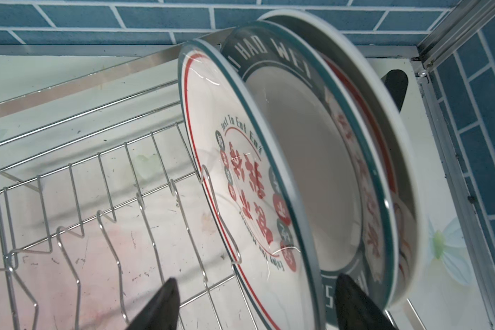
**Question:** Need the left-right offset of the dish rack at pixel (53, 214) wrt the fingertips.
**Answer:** It's 222 millimeters left.

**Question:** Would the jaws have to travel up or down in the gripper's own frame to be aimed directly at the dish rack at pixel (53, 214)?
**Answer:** The gripper should go down.

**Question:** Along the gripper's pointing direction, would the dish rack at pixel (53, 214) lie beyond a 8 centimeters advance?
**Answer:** Yes

